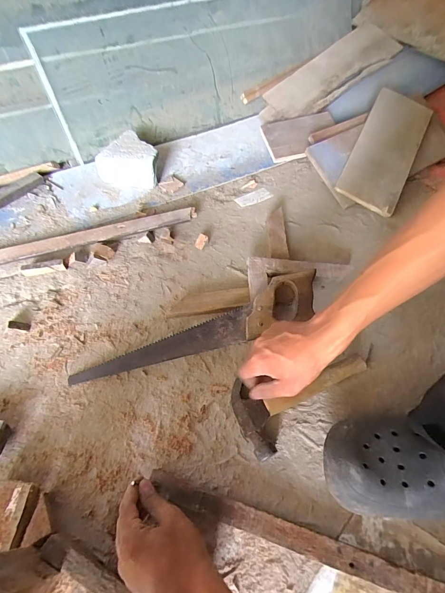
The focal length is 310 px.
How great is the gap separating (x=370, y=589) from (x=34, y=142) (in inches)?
40.36

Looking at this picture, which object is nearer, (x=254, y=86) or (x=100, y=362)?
(x=100, y=362)

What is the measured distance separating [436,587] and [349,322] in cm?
31.3

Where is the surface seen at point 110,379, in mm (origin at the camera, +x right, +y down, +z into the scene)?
(-178, 133, 493)

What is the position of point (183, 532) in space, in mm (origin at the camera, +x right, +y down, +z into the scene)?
(-40, 242, 318)

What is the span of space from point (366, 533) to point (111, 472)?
1.110ft

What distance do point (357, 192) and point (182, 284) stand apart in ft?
1.522

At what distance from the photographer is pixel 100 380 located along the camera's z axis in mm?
491

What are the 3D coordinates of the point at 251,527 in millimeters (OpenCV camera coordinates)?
(35, 280, 375)

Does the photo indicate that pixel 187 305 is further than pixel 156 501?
Yes

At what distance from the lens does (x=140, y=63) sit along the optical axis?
768 millimetres

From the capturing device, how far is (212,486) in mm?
417

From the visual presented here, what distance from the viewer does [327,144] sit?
2.469 feet

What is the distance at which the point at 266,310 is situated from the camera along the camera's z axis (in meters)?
0.499

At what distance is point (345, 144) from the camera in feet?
2.517

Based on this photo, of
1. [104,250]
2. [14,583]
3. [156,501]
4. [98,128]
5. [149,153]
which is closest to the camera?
[14,583]

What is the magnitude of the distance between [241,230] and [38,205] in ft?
1.515

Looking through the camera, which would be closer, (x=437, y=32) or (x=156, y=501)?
(x=156, y=501)

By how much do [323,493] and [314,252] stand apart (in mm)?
433

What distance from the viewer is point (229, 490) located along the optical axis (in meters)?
0.414

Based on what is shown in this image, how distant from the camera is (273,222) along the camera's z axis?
0.649m

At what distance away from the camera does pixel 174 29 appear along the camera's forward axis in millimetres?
786

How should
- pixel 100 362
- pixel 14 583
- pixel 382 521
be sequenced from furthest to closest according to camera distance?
pixel 100 362 → pixel 382 521 → pixel 14 583
